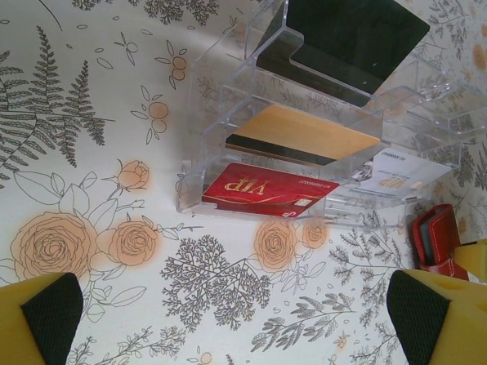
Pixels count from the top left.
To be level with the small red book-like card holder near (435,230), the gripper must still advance 7.4 inches.
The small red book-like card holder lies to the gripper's right.
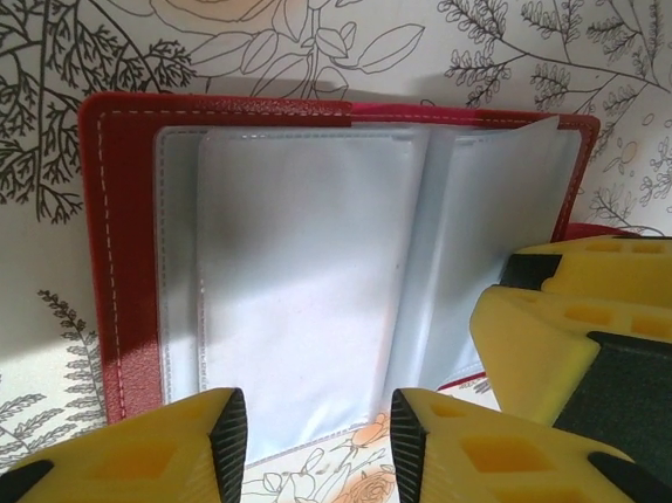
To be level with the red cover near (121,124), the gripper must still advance 0.6 inches.
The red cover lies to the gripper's left.
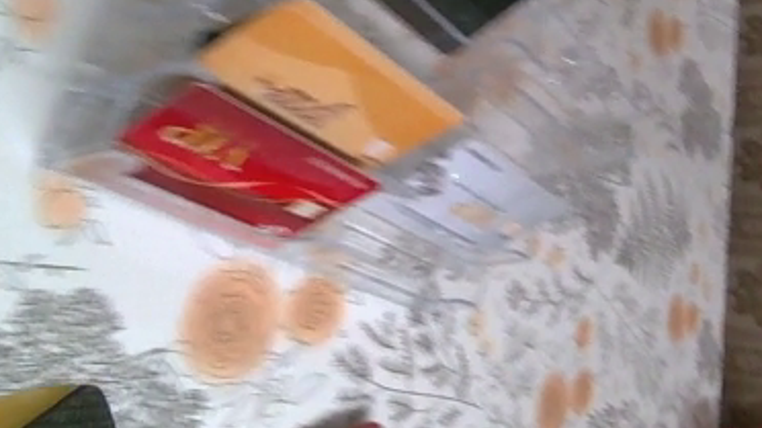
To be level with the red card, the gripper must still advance 5.8 inches.
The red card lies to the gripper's left.
